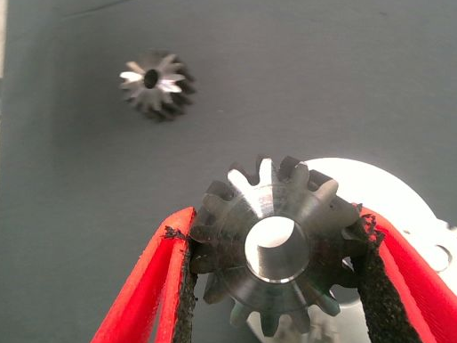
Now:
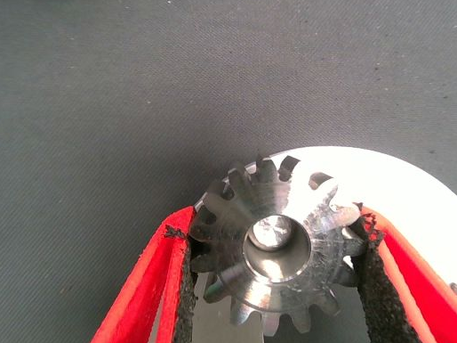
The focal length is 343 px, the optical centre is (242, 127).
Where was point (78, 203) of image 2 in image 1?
hidden
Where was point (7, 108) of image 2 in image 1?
[156, 177]
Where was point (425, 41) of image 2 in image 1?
[354, 97]
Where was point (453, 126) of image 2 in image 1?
[384, 138]
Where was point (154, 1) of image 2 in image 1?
[214, 112]
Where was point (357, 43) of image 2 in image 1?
[317, 107]
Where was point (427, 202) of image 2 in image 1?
[374, 181]
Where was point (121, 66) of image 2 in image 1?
[204, 146]
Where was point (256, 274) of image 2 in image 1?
moved
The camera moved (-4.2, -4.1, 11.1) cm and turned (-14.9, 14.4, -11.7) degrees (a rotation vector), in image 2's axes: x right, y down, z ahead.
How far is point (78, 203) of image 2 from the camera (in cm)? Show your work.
Match in image 1: hidden, so can't triangulate
Estimated depth ~ 12.5 cm
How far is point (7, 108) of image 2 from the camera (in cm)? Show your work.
Match in image 1: (156, 177)
Lens distortion: small
Corrected for the turn = (156, 177) rotated by (14.9, -14.4, 11.7) degrees = (56, 58)
Parallax in y = 58 - 108 = -50 px
Pixels from centre = 58 - 127 = -69 px
Depth = (focal length * move down - pixels from centre * move ahead) / parallax = (343 * (-4.1) - (-69) * 11.1) / (-50) = (-1406.3 - (-765.9)) / (-50) = -640.4 / (-50) = 12.8 cm
